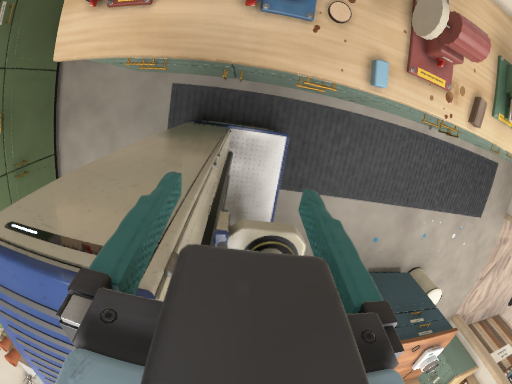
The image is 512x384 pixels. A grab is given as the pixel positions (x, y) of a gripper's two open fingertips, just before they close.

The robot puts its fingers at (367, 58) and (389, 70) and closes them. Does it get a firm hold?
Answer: Yes

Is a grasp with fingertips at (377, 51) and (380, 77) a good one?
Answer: No

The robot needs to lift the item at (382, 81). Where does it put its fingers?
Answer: [[367, 61], [389, 70]]

